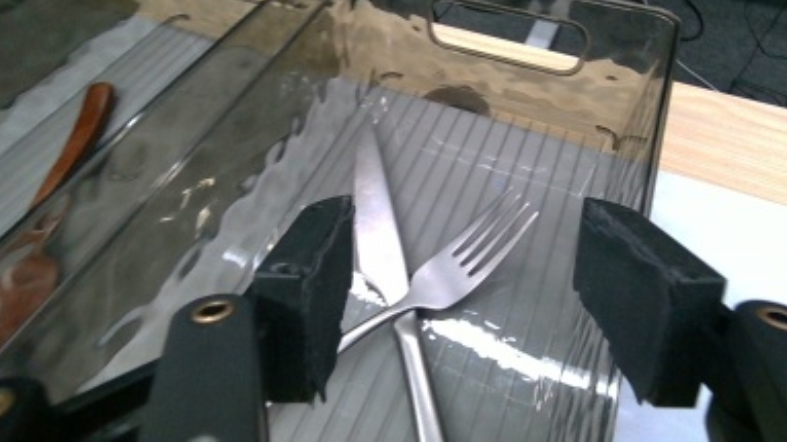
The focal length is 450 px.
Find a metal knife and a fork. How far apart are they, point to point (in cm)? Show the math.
Metal knife: pixel (377, 233), depth ≈ 21.5 cm
Fork: pixel (465, 262), depth ≈ 20.8 cm
Difference across the image ≈ 4.4 cm
Depth difference = 21.5 − 20.8 = 0.7 cm
Total distance = √(difference across the image² + depth difference²) = √(4.4² + 0.7²) = 4.5 cm
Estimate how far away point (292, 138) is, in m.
0.218
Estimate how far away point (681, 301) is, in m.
0.071
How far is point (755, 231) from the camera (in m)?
0.214
